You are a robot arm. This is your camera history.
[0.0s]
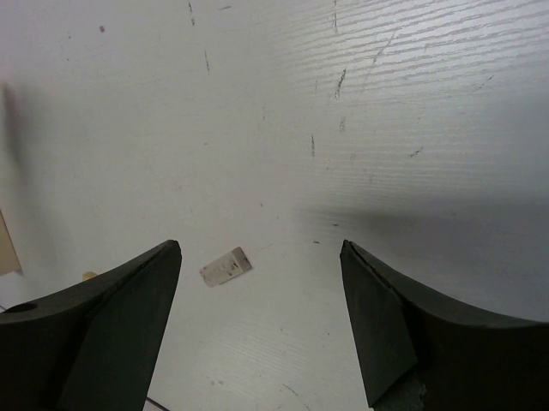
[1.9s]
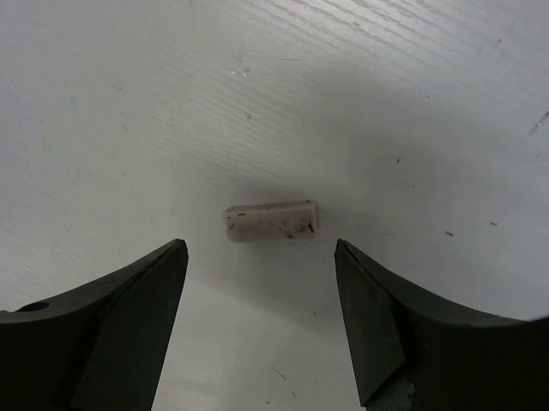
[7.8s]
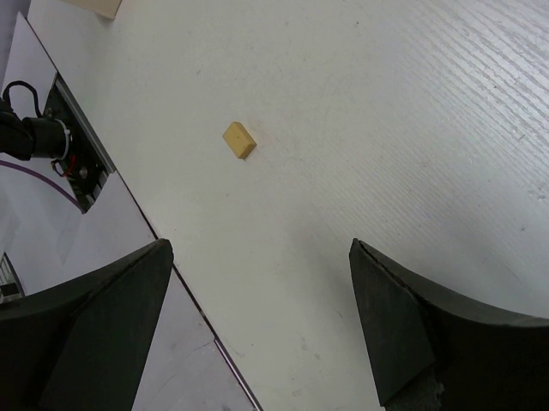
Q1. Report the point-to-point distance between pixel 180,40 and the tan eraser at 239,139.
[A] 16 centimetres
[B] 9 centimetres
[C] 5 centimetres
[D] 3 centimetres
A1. [A] 16 centimetres

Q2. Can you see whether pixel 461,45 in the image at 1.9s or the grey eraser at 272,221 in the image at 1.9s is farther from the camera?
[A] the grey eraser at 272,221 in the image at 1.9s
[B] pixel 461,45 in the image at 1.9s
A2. [A] the grey eraser at 272,221 in the image at 1.9s

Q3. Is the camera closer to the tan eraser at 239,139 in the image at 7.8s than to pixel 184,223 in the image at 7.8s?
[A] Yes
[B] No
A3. [A] Yes

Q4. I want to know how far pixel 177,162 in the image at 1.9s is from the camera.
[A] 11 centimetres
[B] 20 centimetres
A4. [B] 20 centimetres

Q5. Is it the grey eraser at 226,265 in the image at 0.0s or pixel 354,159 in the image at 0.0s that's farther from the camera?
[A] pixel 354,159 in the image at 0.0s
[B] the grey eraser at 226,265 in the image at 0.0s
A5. [B] the grey eraser at 226,265 in the image at 0.0s

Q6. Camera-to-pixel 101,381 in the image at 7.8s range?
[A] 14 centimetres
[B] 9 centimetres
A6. [B] 9 centimetres

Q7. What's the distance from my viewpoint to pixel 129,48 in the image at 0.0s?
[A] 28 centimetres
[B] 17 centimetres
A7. [A] 28 centimetres

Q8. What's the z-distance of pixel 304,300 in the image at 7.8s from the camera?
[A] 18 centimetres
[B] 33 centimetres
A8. [B] 33 centimetres

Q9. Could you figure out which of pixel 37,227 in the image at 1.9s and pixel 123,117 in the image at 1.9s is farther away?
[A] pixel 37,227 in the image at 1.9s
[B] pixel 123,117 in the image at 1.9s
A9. [A] pixel 37,227 in the image at 1.9s

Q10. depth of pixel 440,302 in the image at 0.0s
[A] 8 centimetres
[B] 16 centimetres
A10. [A] 8 centimetres

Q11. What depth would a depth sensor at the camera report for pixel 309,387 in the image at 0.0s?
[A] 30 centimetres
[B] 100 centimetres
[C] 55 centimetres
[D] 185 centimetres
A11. [A] 30 centimetres

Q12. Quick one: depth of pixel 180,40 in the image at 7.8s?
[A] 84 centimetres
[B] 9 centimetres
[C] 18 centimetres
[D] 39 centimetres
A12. [D] 39 centimetres

